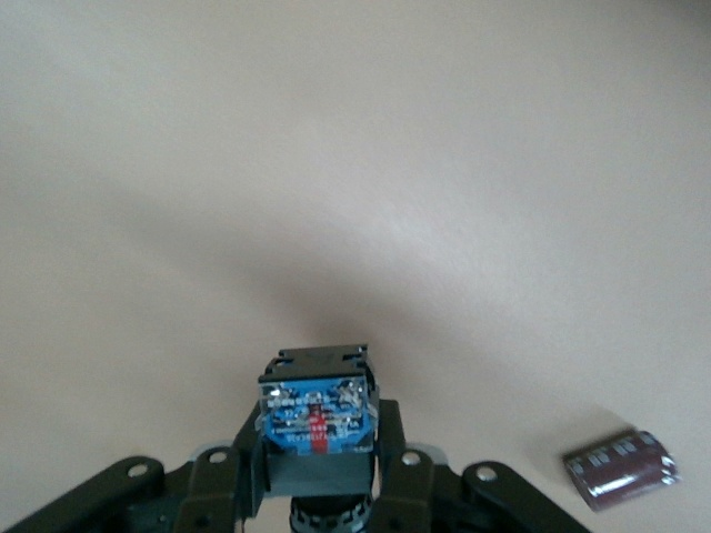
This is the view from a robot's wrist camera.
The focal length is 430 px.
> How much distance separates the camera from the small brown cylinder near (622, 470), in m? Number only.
0.244
